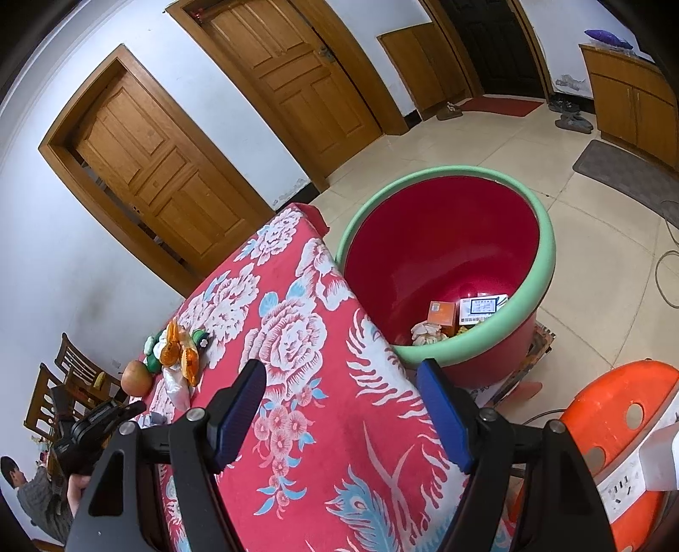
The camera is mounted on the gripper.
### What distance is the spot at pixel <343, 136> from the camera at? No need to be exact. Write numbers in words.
Six feet.

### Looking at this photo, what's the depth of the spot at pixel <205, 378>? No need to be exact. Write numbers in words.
One foot.

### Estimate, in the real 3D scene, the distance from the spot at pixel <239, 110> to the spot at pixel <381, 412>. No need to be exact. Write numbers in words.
Six feet.

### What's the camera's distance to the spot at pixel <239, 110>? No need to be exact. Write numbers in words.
Four feet.

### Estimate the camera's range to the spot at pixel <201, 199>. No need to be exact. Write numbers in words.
Six feet.

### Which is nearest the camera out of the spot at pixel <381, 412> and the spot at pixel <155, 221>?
The spot at pixel <381, 412>.

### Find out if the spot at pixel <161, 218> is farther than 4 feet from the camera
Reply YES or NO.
YES.

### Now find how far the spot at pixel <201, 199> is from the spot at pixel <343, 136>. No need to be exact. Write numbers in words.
Four feet.

